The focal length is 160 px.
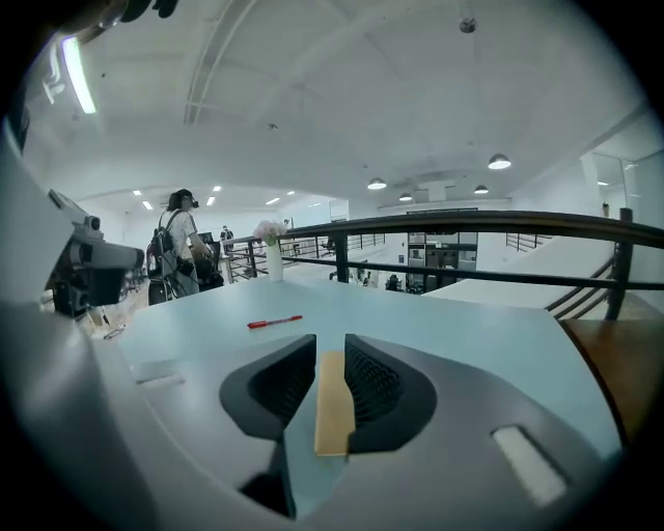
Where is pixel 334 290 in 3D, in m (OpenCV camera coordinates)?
(0.007, 0.118, 0.588)

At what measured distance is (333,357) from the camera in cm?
25.3

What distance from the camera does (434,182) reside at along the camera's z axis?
4770 mm

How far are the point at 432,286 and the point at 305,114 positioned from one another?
7532 mm

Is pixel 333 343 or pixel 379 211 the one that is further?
pixel 379 211

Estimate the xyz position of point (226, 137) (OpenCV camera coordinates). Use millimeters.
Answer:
(-2184, -2524, 2384)

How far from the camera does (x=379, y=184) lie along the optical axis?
3874 mm

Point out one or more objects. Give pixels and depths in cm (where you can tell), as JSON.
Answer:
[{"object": "person", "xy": [177, 249]}, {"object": "notebook", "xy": [333, 404], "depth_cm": 16.4}, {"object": "red pen", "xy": [267, 323], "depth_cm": 37.2}]

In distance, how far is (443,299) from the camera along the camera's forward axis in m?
0.421

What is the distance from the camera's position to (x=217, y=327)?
0.357 meters

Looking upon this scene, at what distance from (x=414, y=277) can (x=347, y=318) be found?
760.1 cm

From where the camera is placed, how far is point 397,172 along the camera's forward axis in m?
4.915

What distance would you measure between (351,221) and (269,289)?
511 millimetres

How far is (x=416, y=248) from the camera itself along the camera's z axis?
7017 millimetres

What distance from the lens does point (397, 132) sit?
9.670ft

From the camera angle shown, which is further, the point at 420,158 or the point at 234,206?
the point at 234,206

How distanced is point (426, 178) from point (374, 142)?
9.612 ft

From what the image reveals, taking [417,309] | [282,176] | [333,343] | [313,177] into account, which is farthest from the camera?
[313,177]
